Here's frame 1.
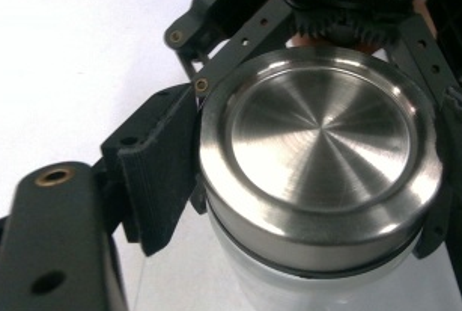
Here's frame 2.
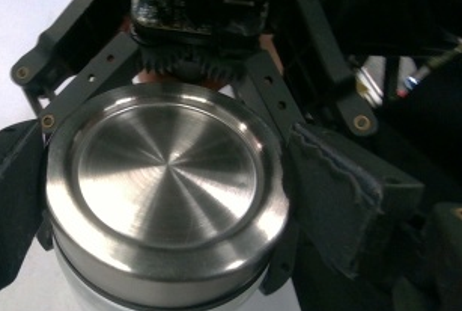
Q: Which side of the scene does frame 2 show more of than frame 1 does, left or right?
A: Right.
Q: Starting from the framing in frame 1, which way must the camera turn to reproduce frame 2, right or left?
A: Right.
